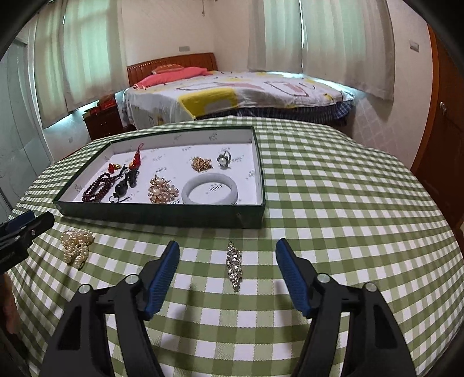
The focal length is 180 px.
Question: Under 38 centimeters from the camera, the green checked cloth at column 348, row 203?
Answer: Yes

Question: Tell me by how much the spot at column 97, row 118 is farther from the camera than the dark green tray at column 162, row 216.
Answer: Roughly 133.3 centimeters

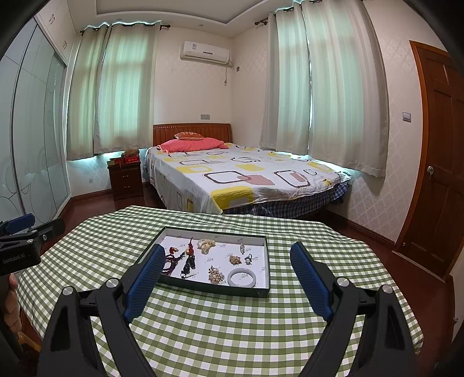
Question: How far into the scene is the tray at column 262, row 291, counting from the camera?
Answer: Roughly 33.6 centimeters

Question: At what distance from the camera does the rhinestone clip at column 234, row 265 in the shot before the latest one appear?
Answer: Roughly 14.8 centimeters

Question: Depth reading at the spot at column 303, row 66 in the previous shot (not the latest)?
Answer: Roughly 123.6 centimeters

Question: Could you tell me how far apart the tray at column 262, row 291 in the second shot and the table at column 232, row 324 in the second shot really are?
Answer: Roughly 9.8 centimeters

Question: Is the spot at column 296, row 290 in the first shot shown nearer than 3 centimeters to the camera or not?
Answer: No

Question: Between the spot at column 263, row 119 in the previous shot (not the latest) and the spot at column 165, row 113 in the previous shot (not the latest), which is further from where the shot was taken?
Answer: The spot at column 165, row 113 in the previous shot (not the latest)

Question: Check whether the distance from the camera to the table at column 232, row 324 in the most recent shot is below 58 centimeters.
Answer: Yes

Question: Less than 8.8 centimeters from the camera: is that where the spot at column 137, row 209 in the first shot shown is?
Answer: No

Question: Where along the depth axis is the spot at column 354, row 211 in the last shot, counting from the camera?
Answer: Roughly 143.7 centimeters

